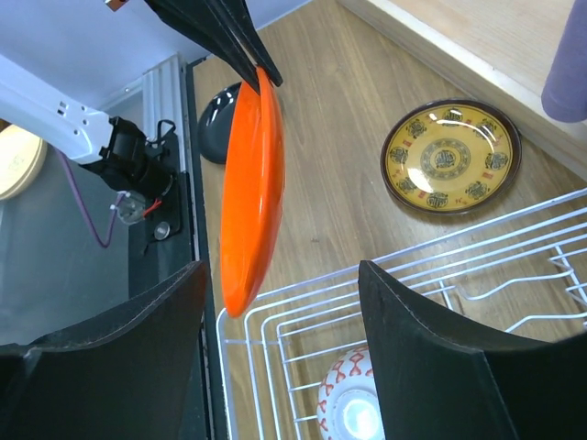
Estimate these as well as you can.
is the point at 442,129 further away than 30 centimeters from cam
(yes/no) Yes
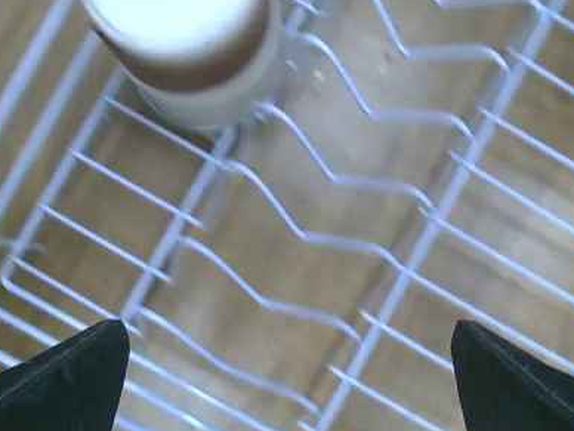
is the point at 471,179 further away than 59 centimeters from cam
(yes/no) No
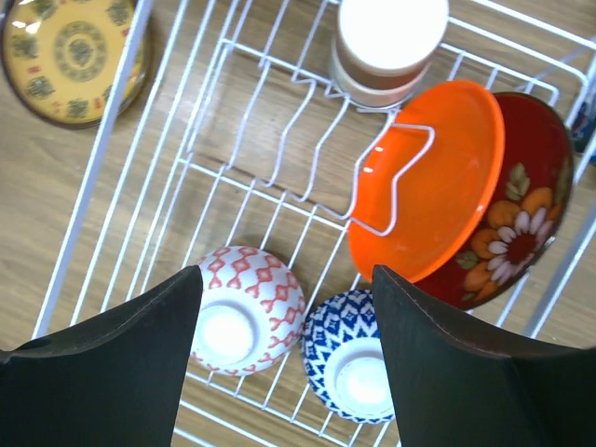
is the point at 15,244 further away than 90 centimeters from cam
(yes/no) No
